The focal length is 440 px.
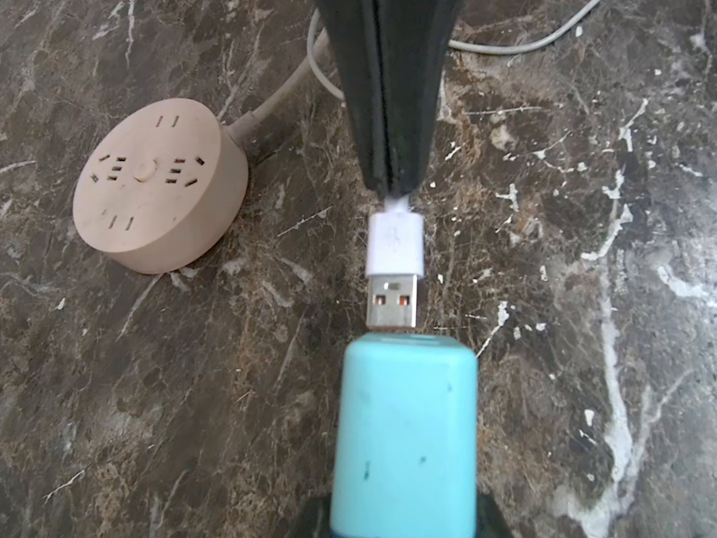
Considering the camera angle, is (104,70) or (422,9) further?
(104,70)

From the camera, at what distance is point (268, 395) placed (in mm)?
220

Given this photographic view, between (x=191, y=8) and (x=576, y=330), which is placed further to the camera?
(x=191, y=8)

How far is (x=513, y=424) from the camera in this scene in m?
0.176

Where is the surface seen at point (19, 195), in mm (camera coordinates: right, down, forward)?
(-253, -52, 356)

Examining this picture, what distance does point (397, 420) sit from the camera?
0.079 meters

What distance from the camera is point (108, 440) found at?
0.797ft

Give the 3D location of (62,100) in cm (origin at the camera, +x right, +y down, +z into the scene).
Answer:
(-24.2, -13.1, 38.6)

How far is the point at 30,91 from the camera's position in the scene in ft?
1.347

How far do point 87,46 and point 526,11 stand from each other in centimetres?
37.2

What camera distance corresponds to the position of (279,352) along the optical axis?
22.7cm

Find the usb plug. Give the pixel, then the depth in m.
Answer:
(392, 296), 0.105 m

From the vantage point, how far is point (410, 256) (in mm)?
106

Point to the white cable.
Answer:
[554, 34]

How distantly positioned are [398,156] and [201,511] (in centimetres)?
18.7

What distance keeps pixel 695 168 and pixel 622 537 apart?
152mm

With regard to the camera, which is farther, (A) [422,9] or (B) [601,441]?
(B) [601,441]

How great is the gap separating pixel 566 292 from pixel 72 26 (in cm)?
48.5

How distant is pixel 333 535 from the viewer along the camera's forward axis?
0.080 m
